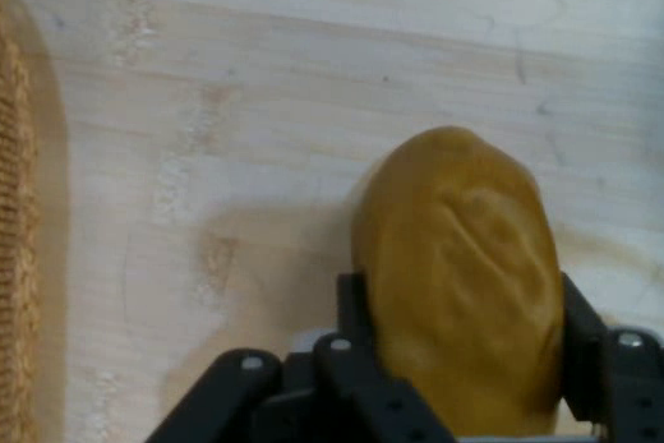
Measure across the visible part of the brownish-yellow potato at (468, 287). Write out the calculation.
Real size: about 4.0 cm
Edge pixels: (373, 317), (557, 260)
Size in pixels = sqrt((557 - 373)^2 + (317 - 260)^2) = 193 px
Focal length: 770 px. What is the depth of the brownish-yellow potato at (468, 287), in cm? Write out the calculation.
Distance = focal length * real size / size in pixels = 770 * 4.0 / 193 = 16.0 cm
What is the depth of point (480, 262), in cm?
15.4
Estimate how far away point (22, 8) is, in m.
0.25
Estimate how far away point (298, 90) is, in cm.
23.7
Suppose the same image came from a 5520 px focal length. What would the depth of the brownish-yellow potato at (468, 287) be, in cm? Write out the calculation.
Distance = focal length * real size / size in pixels = 5520 * 4.0 / 193 = 114.4 cm
